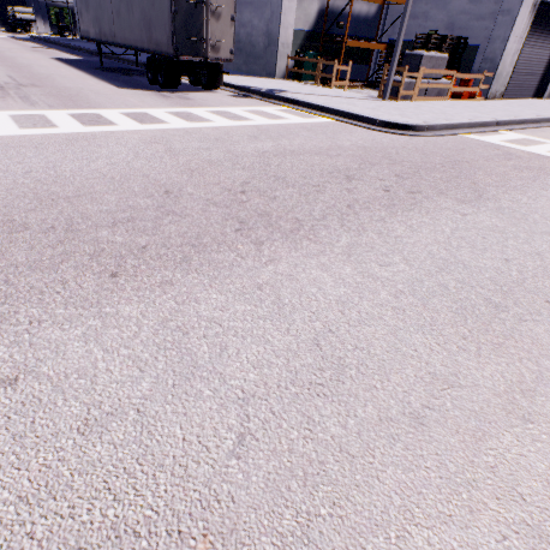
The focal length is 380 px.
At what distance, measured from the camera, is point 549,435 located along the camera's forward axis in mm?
2634

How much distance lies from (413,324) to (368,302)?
483 mm

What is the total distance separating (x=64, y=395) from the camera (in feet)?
7.96

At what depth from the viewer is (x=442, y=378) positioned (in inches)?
118

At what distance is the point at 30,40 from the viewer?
45.1m

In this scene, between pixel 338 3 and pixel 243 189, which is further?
pixel 338 3

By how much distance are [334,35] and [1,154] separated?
21.1 meters

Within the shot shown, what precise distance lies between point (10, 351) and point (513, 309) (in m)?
4.60

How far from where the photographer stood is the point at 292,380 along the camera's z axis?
2.80m

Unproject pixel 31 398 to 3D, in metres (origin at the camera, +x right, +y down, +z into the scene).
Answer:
(-1.61, 0.82, 2.38)

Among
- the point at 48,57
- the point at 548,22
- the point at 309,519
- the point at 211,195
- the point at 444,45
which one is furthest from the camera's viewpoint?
the point at 48,57

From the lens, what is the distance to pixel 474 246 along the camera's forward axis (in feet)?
17.6

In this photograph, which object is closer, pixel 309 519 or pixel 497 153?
pixel 309 519

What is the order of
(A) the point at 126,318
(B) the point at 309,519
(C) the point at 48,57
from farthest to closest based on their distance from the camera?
(C) the point at 48,57, (A) the point at 126,318, (B) the point at 309,519

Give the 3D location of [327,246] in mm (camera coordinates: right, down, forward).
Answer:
(636, -325, 4893)

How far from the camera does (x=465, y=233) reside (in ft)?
18.9

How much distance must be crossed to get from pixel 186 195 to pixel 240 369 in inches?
152

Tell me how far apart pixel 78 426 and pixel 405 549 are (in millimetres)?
1965

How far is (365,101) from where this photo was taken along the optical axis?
16963 millimetres

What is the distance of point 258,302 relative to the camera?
366cm

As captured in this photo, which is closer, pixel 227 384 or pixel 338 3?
pixel 227 384

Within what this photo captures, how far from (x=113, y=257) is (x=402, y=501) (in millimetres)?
3502

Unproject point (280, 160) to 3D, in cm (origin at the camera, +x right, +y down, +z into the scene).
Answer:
(8, -236, 838)
